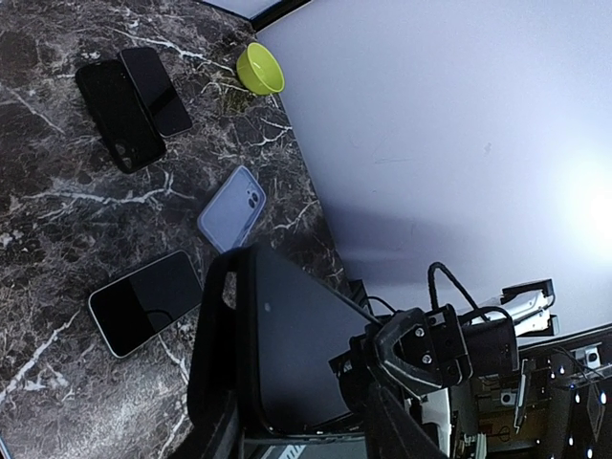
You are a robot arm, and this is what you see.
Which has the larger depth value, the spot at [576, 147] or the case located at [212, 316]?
The spot at [576, 147].
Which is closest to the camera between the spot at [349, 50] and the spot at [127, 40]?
The spot at [127, 40].
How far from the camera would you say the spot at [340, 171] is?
~776 mm.
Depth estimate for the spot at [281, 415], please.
~91 mm.
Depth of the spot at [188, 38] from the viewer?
~482 mm.
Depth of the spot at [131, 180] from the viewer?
~347 mm.
